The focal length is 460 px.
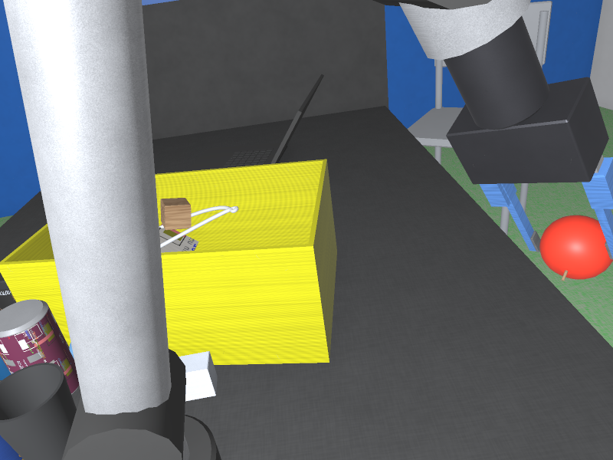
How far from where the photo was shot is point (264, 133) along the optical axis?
1479 mm

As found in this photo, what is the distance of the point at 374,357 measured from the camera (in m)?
0.57

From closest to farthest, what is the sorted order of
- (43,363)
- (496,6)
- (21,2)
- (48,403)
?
(21,2) < (496,6) < (48,403) < (43,363)

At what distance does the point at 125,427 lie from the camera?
344mm

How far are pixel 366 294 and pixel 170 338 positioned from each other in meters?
0.28

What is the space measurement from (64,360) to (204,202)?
12.47 inches

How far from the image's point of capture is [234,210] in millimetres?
705

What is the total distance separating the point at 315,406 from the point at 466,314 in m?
0.24

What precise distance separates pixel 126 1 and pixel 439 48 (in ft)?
0.61

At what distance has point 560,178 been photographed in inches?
13.05

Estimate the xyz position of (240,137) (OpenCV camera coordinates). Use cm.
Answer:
(-21.1, -29.7, 146.8)

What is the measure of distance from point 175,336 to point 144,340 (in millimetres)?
243

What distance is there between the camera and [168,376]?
38.6cm

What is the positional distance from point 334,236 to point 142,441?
0.47 m

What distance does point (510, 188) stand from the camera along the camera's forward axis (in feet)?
1.33

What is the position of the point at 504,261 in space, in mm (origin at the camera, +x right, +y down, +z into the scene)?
(306, 49, 705)

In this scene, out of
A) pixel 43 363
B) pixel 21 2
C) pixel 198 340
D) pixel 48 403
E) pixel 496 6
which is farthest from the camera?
pixel 198 340

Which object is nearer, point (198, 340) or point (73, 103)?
point (73, 103)

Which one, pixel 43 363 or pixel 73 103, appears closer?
pixel 73 103

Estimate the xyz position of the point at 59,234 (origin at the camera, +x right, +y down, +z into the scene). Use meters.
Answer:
(-0.156, 0.003, 0.288)

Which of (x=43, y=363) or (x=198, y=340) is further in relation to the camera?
(x=198, y=340)

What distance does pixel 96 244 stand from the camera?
28.8cm

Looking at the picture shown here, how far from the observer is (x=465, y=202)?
2.916 ft
